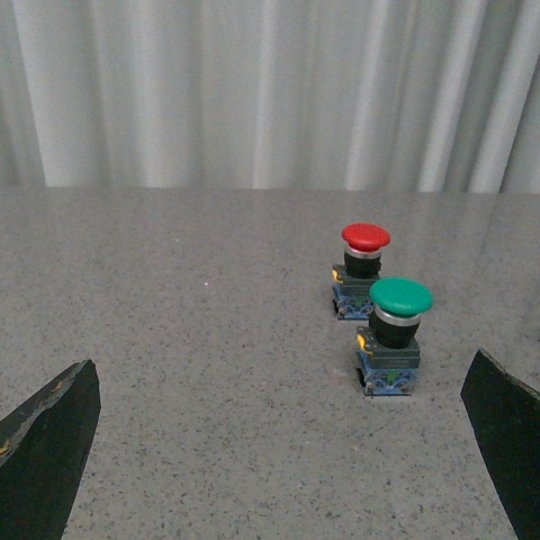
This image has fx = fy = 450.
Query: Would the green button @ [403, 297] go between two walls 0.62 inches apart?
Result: No
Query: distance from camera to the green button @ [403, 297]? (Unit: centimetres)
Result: 28 centimetres
